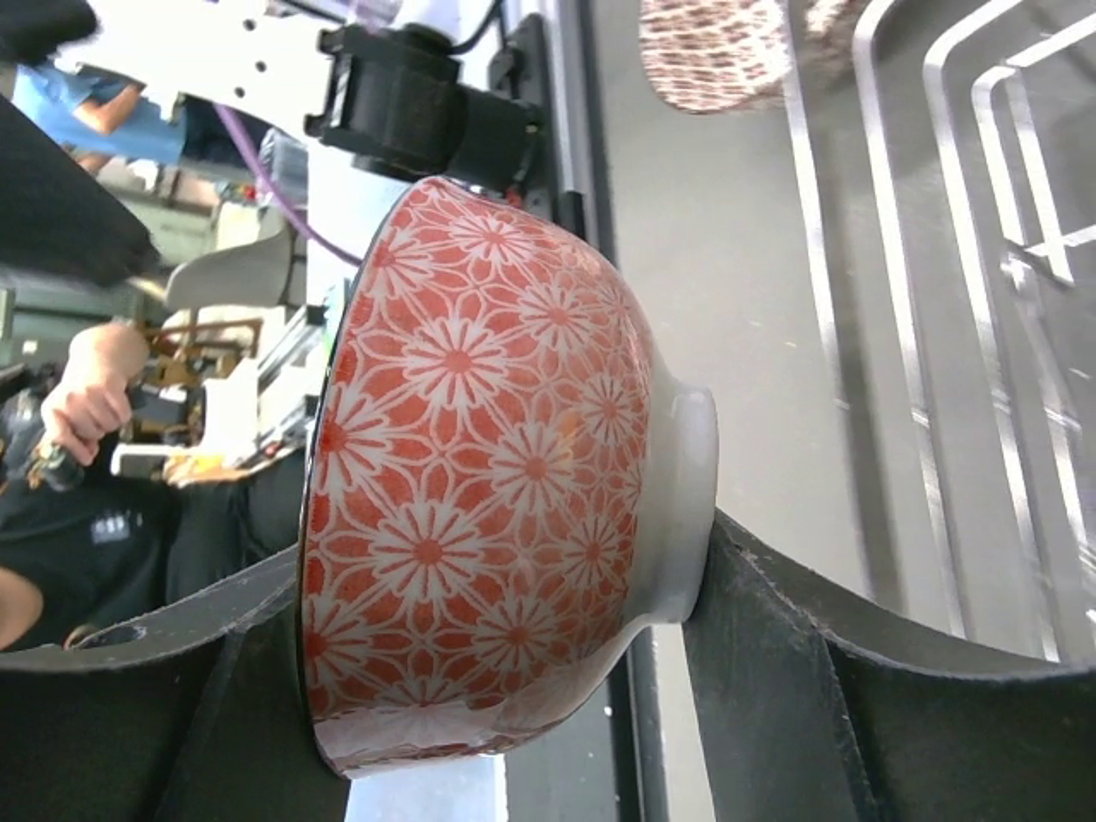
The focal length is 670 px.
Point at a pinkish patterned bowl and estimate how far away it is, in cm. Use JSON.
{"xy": [497, 480], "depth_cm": 8.9}
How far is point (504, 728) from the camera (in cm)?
9.9
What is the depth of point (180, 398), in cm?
102.8
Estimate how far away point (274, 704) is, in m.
0.08
